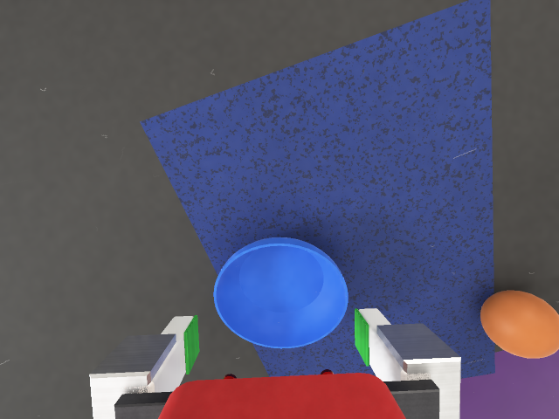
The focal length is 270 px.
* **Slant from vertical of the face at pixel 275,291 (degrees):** 90 deg
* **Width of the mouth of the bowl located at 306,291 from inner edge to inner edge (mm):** 112 mm
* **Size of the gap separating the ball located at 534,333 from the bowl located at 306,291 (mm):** 133 mm
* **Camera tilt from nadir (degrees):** 24 deg
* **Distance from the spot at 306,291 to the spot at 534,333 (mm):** 188 mm
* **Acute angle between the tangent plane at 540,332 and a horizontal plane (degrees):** 35 deg
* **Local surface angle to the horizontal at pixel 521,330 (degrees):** 48 deg
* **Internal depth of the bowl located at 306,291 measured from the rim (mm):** 28 mm
